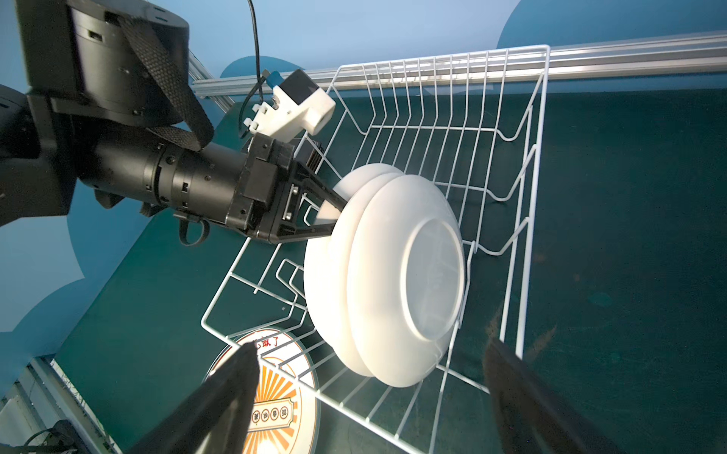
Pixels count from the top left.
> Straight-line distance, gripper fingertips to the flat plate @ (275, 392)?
About 0.336 m straight-line.
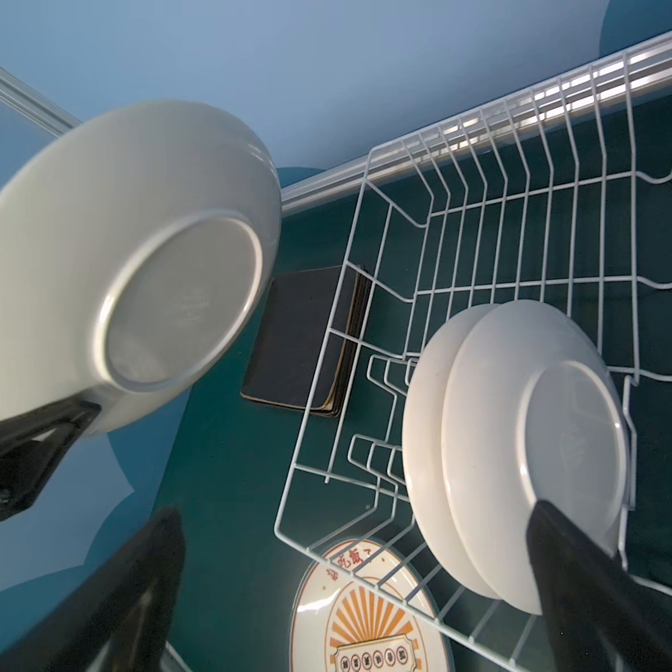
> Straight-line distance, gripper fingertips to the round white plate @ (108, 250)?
About 0.145 m straight-line.
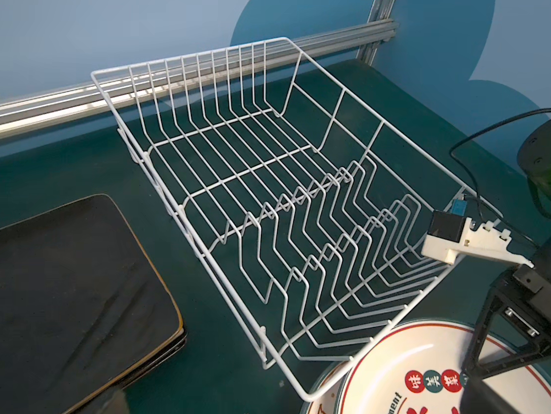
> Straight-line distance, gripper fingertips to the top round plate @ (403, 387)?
About 0.265 m straight-line.
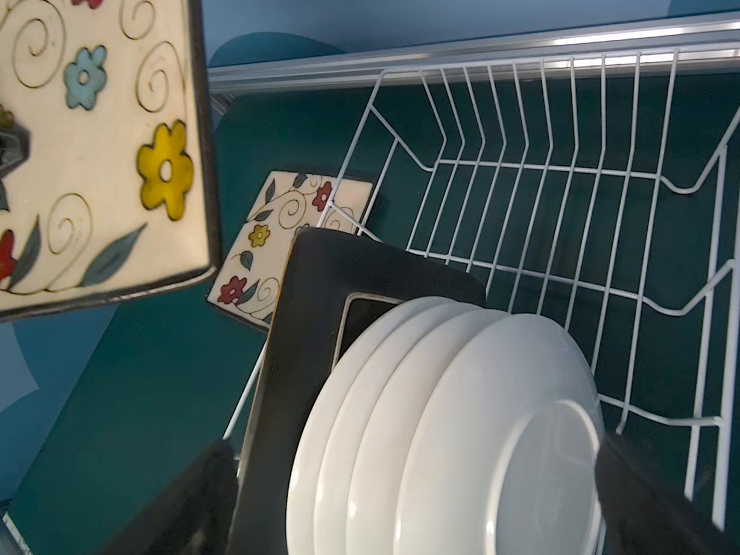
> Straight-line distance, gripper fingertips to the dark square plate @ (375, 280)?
About 0.171 m straight-line.
